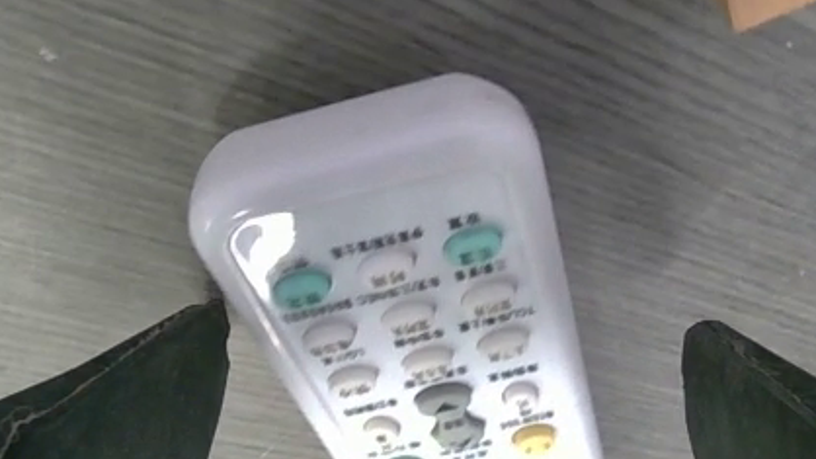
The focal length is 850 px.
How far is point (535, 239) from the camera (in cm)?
12.2
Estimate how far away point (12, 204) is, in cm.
13.3
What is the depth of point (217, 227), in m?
0.12
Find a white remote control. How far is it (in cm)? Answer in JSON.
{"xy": [373, 217], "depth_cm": 11.6}
